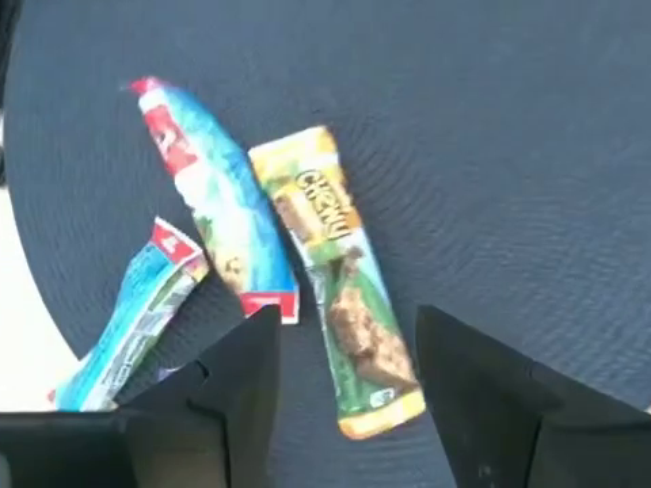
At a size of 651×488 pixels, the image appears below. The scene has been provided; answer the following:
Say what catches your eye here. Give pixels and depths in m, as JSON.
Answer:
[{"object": "orange-and-green bar", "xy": [343, 293], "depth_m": 0.193}, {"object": "blue bar", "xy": [210, 216], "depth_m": 0.206}]

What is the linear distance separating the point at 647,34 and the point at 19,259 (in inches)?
13.40

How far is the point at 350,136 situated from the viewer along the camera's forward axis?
0.692 feet

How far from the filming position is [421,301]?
0.669ft

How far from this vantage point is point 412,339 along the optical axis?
0.667 ft

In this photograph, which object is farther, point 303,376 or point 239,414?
point 303,376

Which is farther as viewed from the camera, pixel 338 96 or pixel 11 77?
pixel 11 77

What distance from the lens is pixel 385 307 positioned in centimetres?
18.9

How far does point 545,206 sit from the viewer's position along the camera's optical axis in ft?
0.630

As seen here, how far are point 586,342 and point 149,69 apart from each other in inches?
9.89

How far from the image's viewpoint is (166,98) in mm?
200

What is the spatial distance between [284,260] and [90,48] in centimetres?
17.1

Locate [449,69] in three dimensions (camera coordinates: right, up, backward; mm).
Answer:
(56, 78, -201)

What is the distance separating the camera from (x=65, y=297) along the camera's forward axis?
248mm

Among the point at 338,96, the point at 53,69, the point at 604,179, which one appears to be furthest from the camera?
the point at 53,69

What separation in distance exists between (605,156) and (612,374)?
0.091 meters

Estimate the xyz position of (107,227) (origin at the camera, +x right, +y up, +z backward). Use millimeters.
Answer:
(-123, 10, -242)

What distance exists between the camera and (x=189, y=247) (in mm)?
212
